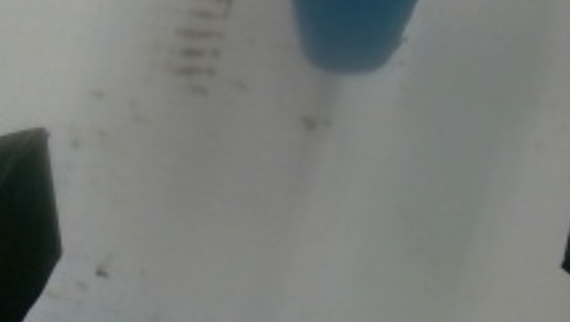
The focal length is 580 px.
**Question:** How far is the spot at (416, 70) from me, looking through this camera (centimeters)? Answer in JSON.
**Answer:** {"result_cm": 32.6}

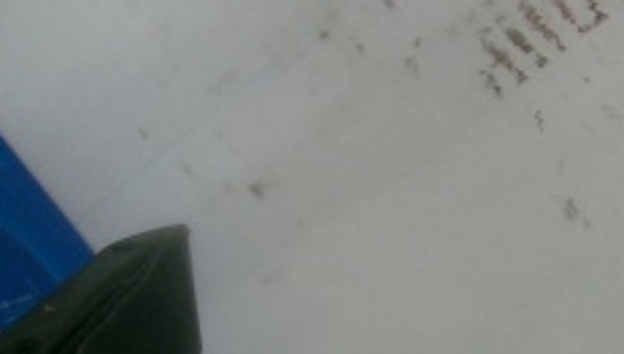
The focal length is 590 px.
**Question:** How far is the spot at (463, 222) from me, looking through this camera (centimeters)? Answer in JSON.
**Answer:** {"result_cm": 26.5}

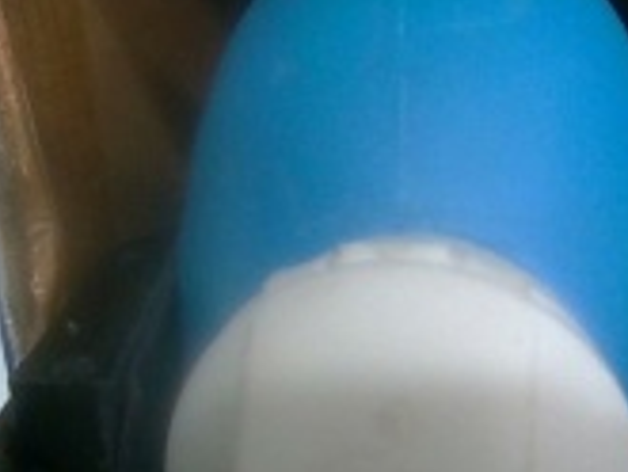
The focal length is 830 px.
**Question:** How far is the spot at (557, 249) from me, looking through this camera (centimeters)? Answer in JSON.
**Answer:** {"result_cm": 7.4}

